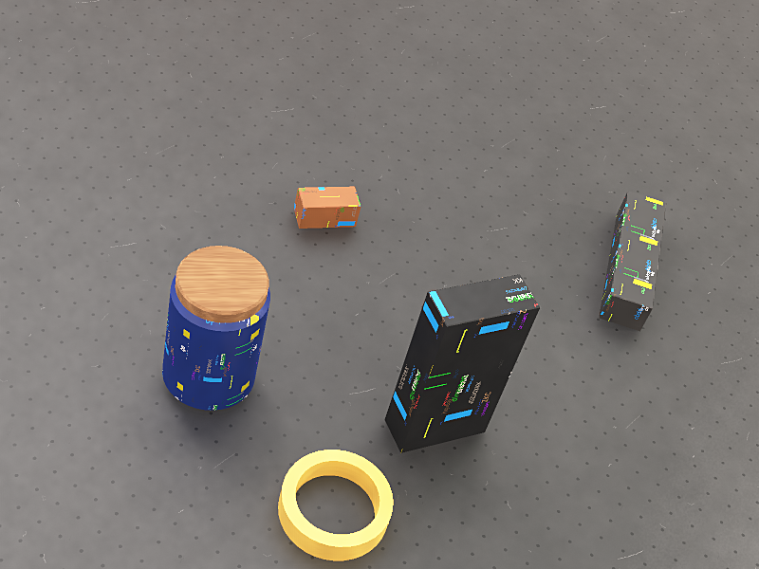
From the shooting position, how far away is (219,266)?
1.073 m

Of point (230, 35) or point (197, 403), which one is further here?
point (230, 35)

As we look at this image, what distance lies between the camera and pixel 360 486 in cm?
111.7

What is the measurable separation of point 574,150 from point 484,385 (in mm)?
495

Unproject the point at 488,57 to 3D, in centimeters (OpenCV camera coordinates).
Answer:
(14.4, -30.1, 160.7)

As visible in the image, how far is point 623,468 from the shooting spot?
1191 mm

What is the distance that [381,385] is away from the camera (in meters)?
1.202

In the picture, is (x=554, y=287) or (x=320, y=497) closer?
(x=320, y=497)

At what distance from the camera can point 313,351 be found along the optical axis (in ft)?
3.983

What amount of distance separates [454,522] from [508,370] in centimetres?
14.7

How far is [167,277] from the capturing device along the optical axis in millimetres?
1242

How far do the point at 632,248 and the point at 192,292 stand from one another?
53.8cm

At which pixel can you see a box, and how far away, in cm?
(326,207), 130.9 cm

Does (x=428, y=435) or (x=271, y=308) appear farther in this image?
(x=271, y=308)

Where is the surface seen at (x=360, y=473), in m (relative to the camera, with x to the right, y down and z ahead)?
(-0.018, 0.173, 1.106)

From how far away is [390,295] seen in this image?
4.217 feet

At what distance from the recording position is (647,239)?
1.364 m

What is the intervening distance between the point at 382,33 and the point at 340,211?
1.237ft
